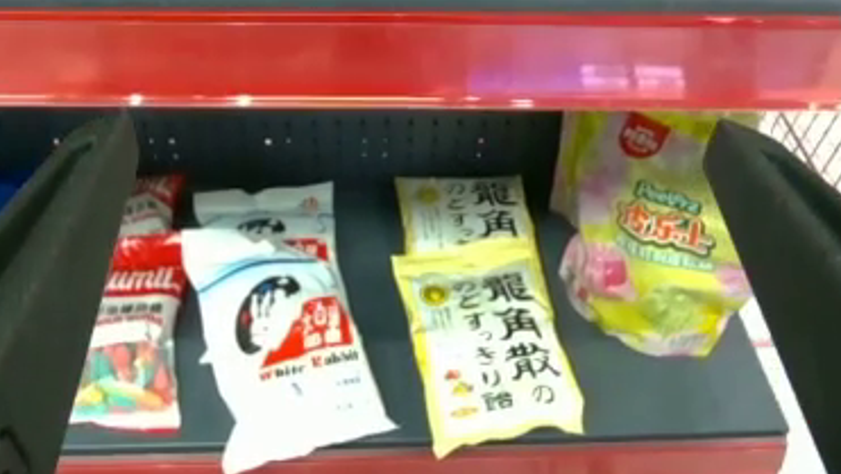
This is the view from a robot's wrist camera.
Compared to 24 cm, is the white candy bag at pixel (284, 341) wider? no
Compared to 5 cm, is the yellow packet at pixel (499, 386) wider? yes
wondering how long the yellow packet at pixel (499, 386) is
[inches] 6.8 in
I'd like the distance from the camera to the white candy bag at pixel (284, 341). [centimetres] 57.9 cm
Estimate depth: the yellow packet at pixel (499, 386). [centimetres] 58.1 cm
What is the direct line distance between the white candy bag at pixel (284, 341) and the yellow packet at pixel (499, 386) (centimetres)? 17.1 cm
